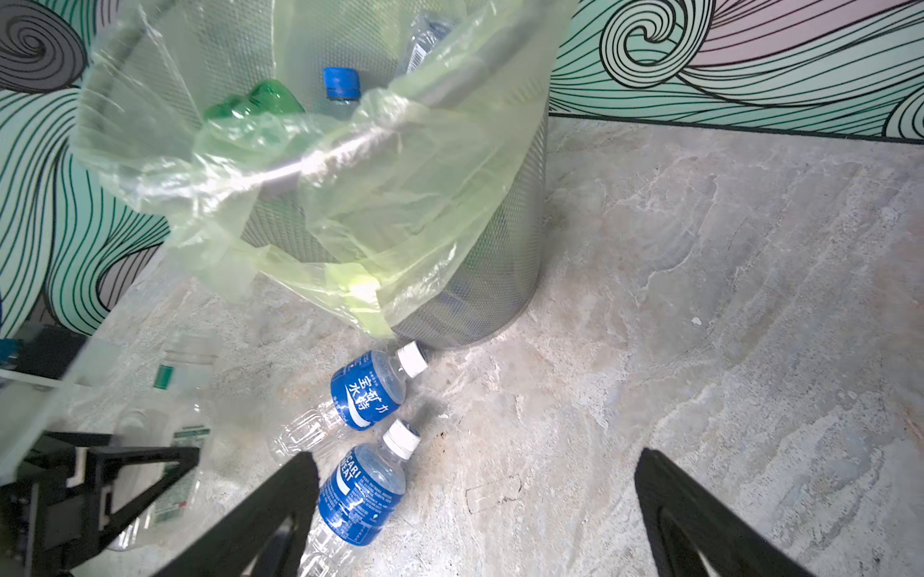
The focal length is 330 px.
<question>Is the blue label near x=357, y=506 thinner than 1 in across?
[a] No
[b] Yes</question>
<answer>a</answer>
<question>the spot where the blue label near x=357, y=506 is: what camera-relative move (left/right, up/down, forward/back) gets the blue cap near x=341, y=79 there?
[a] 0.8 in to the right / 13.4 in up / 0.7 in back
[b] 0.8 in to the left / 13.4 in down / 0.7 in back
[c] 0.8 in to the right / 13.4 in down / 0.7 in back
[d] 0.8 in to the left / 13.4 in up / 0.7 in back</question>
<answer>c</answer>
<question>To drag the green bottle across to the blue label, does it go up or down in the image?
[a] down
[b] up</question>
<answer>a</answer>
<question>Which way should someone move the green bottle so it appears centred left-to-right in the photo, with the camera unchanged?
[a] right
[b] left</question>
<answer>a</answer>
